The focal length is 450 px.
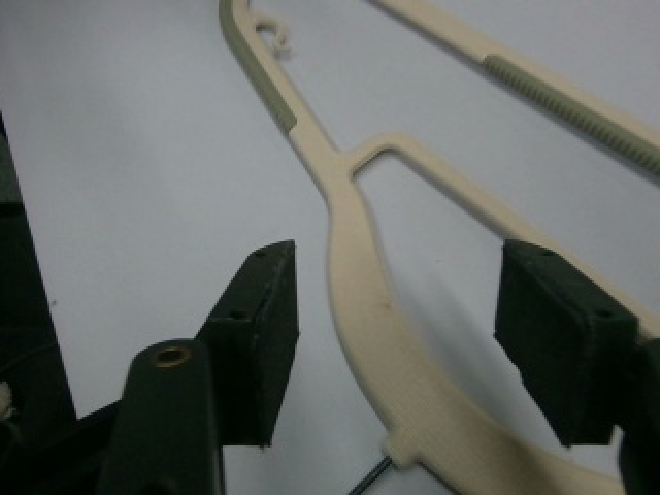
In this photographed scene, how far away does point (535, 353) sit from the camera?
81mm

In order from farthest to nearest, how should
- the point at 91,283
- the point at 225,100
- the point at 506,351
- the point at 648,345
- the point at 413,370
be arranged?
the point at 225,100, the point at 91,283, the point at 413,370, the point at 506,351, the point at 648,345

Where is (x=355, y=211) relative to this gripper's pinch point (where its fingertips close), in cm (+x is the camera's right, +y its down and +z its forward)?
(-0.8, -1.8, 3.3)

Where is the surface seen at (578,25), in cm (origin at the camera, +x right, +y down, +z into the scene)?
(10.2, -9.1, 17.5)

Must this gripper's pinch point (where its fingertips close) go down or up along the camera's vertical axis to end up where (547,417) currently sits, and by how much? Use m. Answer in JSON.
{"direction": "down", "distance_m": 0.024}

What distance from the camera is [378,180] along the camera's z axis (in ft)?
0.494

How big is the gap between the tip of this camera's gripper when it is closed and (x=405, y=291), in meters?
0.021

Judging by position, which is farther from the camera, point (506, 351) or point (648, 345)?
point (506, 351)

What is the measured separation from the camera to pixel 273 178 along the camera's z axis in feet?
0.513

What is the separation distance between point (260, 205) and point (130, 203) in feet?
0.151

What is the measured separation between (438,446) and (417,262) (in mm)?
51

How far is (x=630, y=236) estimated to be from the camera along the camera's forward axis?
12.9cm

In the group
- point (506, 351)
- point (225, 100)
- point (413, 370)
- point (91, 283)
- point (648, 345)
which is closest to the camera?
point (648, 345)

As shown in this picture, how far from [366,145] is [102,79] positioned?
0.118 meters

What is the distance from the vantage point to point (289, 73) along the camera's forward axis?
18.2cm

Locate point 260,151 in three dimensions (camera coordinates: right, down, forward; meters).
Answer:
(-0.024, -0.034, 0.163)

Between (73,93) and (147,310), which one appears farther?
(73,93)

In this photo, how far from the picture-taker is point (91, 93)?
18.9cm

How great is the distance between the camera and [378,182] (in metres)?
0.150

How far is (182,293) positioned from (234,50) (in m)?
0.111

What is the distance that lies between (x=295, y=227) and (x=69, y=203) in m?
0.082

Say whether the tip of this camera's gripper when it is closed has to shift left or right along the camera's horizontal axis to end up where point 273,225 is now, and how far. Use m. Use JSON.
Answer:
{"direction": "left", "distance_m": 0.035}

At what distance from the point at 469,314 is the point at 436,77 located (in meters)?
0.097

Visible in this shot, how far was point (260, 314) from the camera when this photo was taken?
71 mm

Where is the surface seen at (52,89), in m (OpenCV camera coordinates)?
(-0.115, -0.066, 0.194)

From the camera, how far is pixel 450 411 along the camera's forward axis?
4.39 inches

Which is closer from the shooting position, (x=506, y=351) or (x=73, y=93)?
(x=506, y=351)
